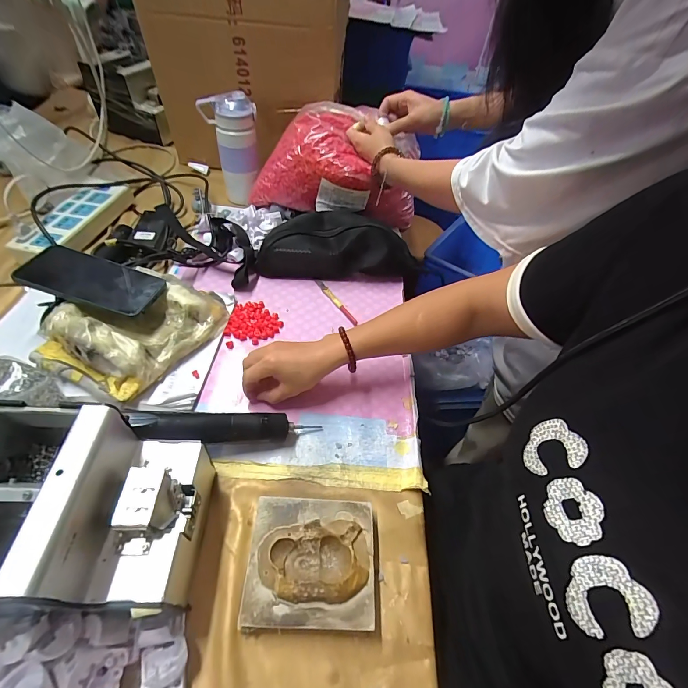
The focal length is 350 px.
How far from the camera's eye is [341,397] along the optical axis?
0.468 m

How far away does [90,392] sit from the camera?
1.393ft

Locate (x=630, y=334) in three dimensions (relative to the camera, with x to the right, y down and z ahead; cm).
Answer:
(16.3, -0.6, 19.9)

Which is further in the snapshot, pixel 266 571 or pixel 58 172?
pixel 58 172

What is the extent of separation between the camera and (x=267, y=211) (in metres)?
0.743

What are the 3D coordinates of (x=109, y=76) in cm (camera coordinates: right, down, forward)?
(-70.3, -80.1, 105.1)

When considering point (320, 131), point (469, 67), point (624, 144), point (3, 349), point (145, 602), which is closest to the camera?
point (145, 602)

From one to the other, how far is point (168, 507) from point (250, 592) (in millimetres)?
104

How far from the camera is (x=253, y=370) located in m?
0.412

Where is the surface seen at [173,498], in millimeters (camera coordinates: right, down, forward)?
(-144, 130, 296)

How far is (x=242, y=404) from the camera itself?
45.2 centimetres

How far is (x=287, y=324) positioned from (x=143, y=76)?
1.306m

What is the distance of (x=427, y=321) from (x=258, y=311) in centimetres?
27.6

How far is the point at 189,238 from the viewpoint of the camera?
631 mm

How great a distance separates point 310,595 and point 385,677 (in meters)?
0.092

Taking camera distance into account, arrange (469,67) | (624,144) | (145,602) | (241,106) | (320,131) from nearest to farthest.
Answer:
(145,602) < (624,144) < (320,131) < (241,106) < (469,67)

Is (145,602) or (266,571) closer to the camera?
(145,602)

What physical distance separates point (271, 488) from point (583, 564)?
29.1cm

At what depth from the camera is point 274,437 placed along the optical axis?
1.323 feet

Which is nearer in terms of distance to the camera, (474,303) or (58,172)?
(474,303)

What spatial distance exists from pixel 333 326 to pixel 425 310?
0.586 ft

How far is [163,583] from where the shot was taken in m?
0.262

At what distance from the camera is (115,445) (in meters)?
0.311
